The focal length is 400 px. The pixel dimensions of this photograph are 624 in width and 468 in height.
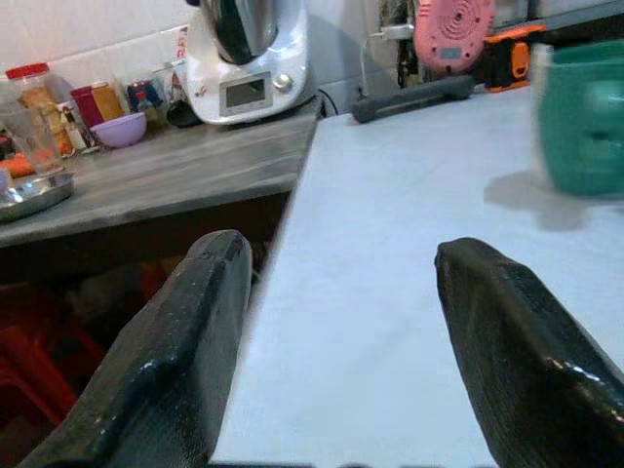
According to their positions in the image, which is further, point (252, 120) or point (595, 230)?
point (252, 120)

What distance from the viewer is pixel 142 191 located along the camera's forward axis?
0.58 meters

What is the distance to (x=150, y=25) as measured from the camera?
3.464 feet

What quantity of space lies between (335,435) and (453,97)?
61.7 cm

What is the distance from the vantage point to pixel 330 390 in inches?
7.03

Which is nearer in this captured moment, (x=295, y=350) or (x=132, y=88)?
(x=295, y=350)

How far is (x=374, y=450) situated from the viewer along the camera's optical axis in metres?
0.15

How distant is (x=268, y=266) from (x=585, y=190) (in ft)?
0.77

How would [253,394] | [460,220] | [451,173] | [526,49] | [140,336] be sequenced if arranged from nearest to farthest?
[140,336] → [253,394] → [460,220] → [451,173] → [526,49]

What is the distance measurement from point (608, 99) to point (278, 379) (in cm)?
24.4

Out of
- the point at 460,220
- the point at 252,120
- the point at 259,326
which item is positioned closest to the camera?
the point at 259,326

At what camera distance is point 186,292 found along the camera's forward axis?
0.228ft

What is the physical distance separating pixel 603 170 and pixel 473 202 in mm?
86

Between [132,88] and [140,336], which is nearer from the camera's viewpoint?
[140,336]

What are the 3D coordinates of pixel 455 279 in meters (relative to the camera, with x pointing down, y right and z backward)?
(0.012, 0.033, -0.090)

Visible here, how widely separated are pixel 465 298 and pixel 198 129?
97.0 cm

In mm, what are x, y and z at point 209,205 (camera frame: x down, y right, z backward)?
(-29, -131, -503)

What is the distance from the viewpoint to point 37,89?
1.06 m

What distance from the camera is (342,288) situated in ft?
0.82

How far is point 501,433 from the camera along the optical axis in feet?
0.23

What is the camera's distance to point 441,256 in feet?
0.33

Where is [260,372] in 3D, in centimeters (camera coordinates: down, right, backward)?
(7.2, -2.6, -19.7)

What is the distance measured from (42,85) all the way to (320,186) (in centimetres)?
103.9
